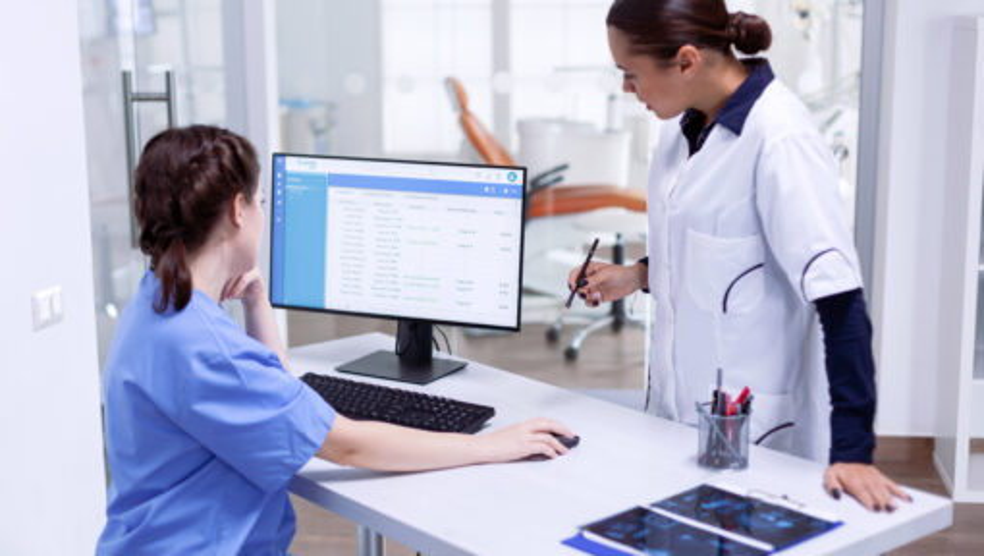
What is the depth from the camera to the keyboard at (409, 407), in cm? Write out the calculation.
Edges: (300, 378), (495, 415)
Physical size parallel to the image plane ~ 33.7 cm
Size in pixels = sqrt((495 - 300)**2 + (415 - 378)**2) = 198 px
Focal length ~ 1180 px
Distance = focal length * physical size / size in pixels = 1180 * 33.7 / 198 = 200.8 cm
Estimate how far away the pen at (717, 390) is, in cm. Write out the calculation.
Edges: (718, 367), (718, 415)
Physical size parallel to the image plane ~ 6.9 cm
Size in pixels = 415 - 367 = 48 px
Distance = focal length * physical size / size in pixels = 1180 * 6.9 / 48 = 169.6 cm
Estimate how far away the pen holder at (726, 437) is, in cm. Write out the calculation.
Edges: (709, 405), (709, 468)
Physical size parallel to the image plane ~ 9.3 cm
Size in pixels = 468 - 405 = 63 px
Distance = focal length * physical size / size in pixels = 1180 * 9.3 / 63 = 174.2 cm
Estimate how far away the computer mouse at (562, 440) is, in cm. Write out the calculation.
Edges: (523, 459), (578, 435)
Physical size parallel to the image plane ~ 9.5 cm
Size in pixels = sqrt((578 - 523)**2 + (459 - 435)**2) = 60 px
Distance = focal length * physical size / size in pixels = 1180 * 9.5 / 60 = 186.8 cm
